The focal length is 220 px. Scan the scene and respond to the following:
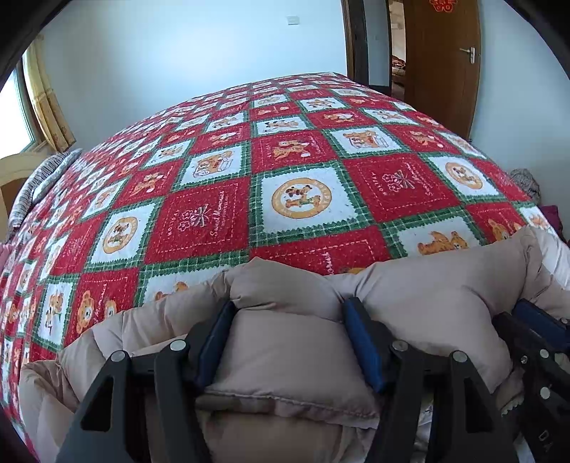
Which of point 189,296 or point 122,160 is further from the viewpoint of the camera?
point 122,160

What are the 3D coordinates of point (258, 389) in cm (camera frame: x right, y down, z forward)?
(-1.0, 5.0, 6.4)

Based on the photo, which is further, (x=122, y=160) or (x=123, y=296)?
(x=122, y=160)

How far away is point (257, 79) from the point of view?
134.2cm

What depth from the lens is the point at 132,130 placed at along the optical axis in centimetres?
63.0

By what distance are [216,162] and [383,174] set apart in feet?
0.60

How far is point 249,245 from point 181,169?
0.569ft

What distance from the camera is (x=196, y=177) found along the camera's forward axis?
221 millimetres

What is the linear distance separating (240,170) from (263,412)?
210 mm

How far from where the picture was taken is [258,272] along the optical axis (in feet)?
0.36

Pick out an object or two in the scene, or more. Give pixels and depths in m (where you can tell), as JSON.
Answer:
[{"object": "striped pillow", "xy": [39, 178]}, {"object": "beige puffer jacket", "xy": [428, 292], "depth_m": 0.097}]

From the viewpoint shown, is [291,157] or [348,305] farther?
[291,157]

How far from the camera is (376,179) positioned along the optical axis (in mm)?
176

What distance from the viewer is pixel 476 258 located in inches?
3.96

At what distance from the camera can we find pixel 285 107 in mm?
358

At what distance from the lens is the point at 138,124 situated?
69.4 cm

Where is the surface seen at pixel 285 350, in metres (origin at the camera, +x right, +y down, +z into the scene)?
(-0.001, 0.041, 0.079)

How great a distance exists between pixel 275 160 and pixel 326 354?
192 mm
